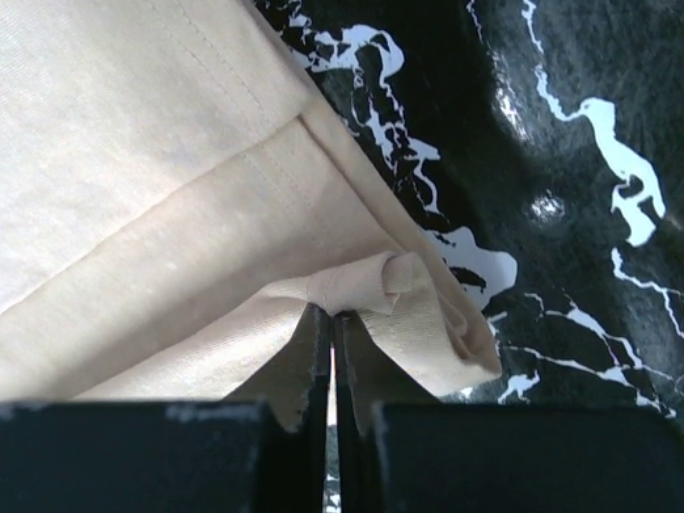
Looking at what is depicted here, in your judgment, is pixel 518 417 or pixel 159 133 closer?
pixel 518 417

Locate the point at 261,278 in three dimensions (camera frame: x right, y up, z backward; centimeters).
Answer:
(-2.7, -0.7, -17.4)

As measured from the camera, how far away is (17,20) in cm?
13.1

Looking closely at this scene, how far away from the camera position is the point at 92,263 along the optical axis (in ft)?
0.59

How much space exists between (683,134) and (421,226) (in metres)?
0.08

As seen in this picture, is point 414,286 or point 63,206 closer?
point 414,286

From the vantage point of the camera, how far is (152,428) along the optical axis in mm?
33

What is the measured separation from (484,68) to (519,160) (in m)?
0.03

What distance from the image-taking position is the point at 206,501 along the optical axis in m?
0.03

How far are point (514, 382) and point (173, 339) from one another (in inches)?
5.24

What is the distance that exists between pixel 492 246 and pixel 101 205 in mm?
126

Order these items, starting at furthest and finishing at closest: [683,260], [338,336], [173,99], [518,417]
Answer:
1. [683,260]
2. [173,99]
3. [338,336]
4. [518,417]

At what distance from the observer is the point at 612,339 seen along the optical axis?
183 millimetres

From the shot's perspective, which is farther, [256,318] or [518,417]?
[256,318]

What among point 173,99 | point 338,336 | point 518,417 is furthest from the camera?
point 173,99

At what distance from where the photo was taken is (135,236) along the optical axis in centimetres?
17.1

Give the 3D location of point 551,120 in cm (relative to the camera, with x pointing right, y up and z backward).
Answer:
(5.7, 3.7, -13.9)

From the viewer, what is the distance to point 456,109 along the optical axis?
140 mm

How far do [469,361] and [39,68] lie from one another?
0.498 feet

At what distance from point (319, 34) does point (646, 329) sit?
0.483 feet

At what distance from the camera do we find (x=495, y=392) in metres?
0.21

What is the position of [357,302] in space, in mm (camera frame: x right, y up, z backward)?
(4, -12, -137)

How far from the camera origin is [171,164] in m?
0.15
